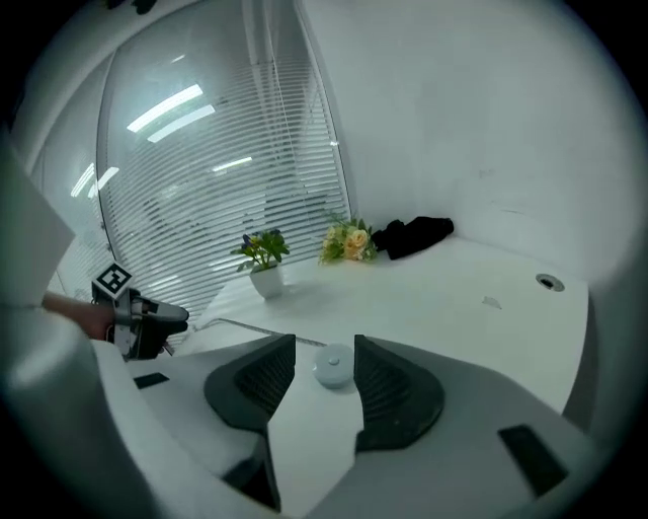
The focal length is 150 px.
The spot at x=413, y=184 sits fifty-two centimetres from the camera.
From the spot at x=413, y=184 to the spot at x=298, y=385 it is sixty-nine centimetres.
Measured point to point, the spot at x=426, y=272 and the spot at x=230, y=133 are seventy-three centimetres apart.
The distance between the lens and the spot at x=230, y=133 is forty centimetres.
A string stretched from the spot at x=287, y=215 to the spot at x=422, y=131 would measure fifty-eight centimetres.
